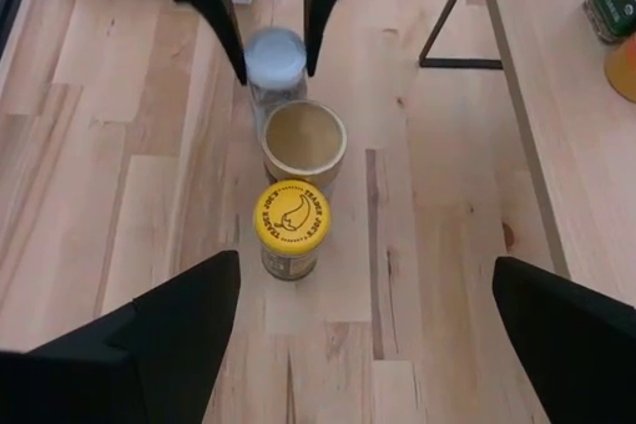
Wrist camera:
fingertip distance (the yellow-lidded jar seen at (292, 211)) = 15.2 centimeters
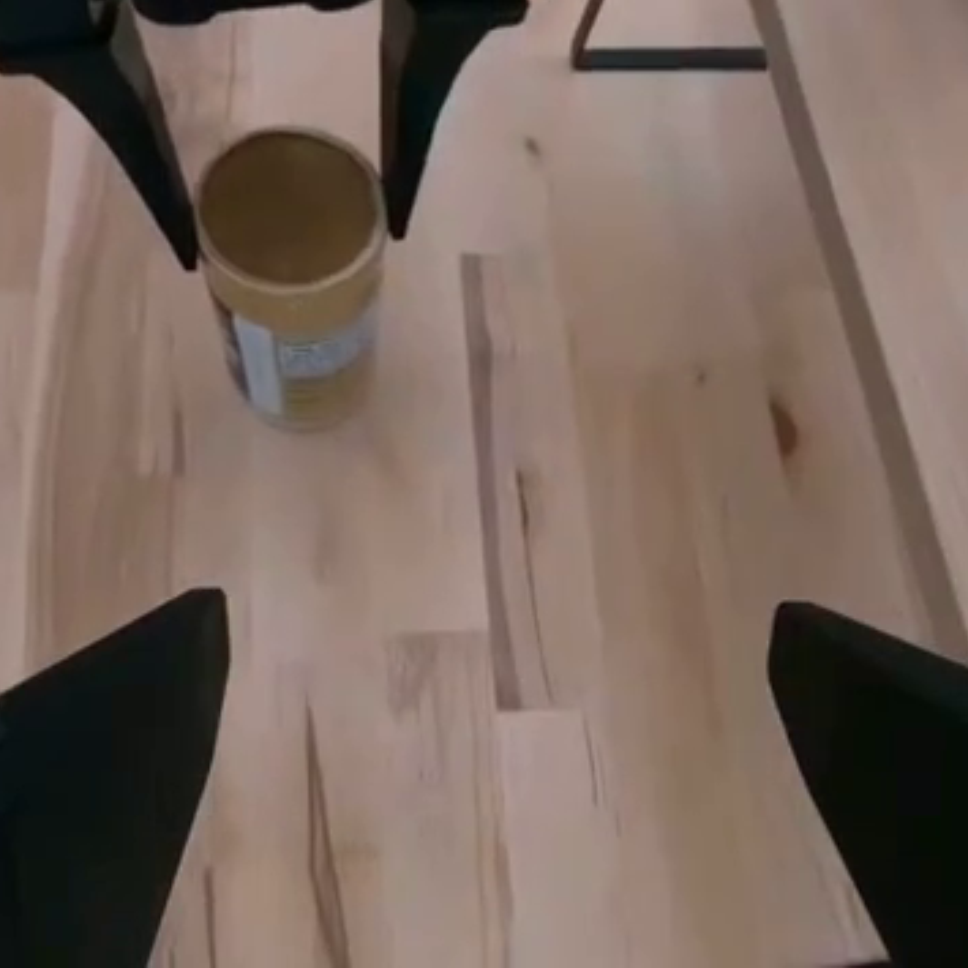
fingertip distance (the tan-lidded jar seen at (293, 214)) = 18.7 centimeters
